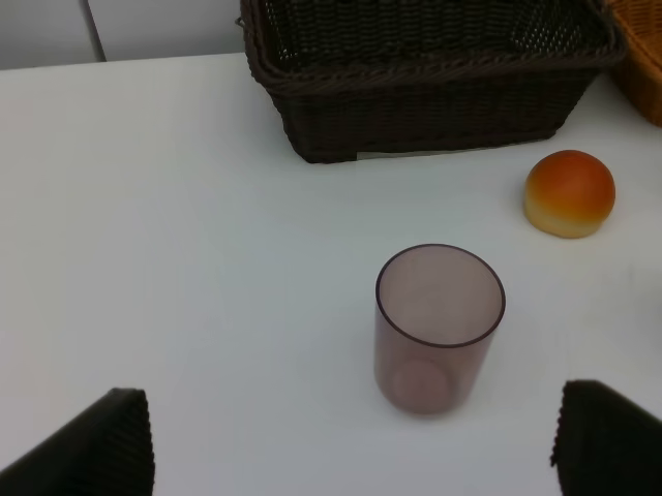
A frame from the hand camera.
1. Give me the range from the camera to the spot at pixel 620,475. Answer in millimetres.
97 millimetres
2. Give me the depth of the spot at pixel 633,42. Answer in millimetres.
547 millimetres
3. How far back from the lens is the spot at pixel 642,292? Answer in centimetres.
45.1 centimetres
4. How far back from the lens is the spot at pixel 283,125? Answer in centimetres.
51.8 centimetres
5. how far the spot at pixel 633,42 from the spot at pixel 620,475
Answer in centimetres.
54.2 centimetres
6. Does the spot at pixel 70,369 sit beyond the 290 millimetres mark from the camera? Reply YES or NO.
YES
